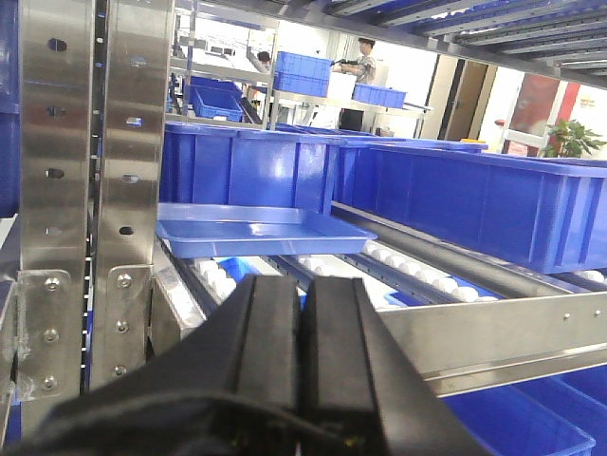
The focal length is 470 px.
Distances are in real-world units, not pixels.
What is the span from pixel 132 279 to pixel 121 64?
187 mm

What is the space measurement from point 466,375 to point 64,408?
1.656 ft

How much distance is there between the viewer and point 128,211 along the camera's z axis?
0.410 m

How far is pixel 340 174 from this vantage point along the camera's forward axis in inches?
39.57

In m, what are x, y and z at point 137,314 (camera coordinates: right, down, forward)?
(-0.149, 0.105, 0.455)

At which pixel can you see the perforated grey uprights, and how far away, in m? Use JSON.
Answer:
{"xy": [71, 199], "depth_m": 0.387}

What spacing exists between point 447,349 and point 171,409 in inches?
18.24

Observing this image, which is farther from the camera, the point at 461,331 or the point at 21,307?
the point at 461,331

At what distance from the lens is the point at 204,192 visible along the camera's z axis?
84.1cm

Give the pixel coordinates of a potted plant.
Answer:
[574, 138]

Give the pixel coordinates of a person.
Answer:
(365, 62)

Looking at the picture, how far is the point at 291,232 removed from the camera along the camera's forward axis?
0.799m

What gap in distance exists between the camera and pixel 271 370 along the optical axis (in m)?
0.077

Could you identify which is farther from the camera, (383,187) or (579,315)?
(383,187)

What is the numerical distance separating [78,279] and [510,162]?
642 millimetres

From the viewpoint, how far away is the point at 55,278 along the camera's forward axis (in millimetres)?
396

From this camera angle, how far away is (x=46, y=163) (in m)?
0.373

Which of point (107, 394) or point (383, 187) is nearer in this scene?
point (107, 394)

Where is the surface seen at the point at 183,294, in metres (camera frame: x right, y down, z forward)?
(-0.100, 0.081, 0.432)

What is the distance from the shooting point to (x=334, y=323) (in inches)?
3.64
